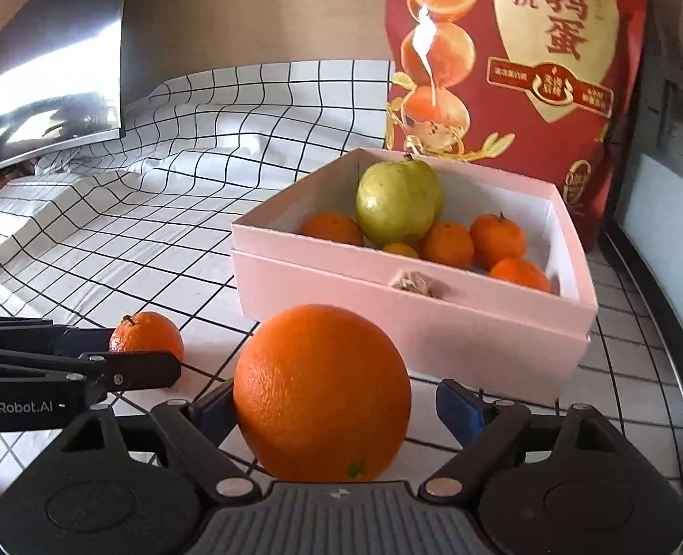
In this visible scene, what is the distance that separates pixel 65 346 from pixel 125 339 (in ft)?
0.14

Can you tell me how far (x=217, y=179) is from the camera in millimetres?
444

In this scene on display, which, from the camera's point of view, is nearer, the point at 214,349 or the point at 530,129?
the point at 214,349

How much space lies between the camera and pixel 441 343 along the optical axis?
0.17 m

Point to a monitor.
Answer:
(54, 65)

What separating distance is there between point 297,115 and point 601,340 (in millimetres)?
440

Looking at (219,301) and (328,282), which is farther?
(219,301)

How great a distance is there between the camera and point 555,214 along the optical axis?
255 millimetres

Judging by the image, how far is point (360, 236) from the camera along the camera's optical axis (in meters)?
0.26

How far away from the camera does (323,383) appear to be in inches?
3.89

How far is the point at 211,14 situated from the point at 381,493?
61.9 centimetres

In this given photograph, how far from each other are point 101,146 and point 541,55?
71.6 centimetres

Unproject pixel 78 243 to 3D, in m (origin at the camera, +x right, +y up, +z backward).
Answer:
(-0.313, 0.046, -0.337)

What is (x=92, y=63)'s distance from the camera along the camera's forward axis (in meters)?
0.37

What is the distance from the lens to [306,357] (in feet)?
0.34

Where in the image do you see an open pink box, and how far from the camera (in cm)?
[317,264], 17.8 cm

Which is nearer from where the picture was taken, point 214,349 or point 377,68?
point 214,349

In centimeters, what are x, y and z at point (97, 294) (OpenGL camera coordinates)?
(-21.0, -1.1, -25.3)

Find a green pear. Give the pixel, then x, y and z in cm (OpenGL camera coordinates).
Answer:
(397, 202), at (3.8, 5.1, -23.5)

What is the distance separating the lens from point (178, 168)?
1.473 feet

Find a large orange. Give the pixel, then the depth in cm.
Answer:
[321, 387], 9.8 cm
